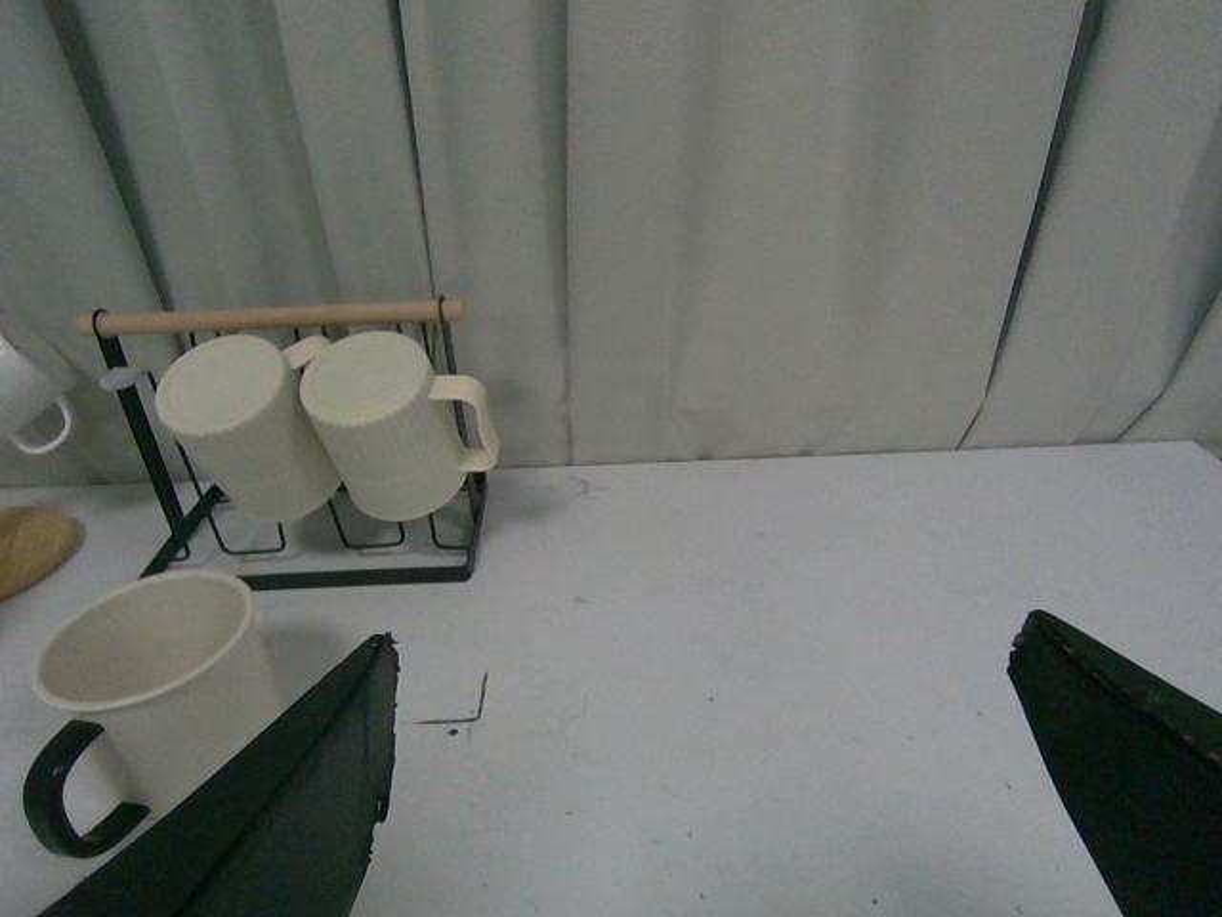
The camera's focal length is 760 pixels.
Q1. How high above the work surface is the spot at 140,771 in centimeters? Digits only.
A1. 4.3

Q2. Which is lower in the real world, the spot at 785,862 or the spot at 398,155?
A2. spot at 785,862

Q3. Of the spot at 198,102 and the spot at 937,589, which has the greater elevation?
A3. spot at 198,102

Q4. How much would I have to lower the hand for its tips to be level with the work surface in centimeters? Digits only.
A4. 25.7

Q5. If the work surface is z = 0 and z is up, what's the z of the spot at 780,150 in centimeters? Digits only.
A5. 25.0

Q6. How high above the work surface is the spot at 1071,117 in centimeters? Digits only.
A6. 26.7

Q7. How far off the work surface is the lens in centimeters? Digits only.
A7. 32.8

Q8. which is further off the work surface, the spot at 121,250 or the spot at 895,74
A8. spot at 895,74

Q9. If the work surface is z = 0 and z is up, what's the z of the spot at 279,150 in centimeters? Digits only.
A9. 25.7

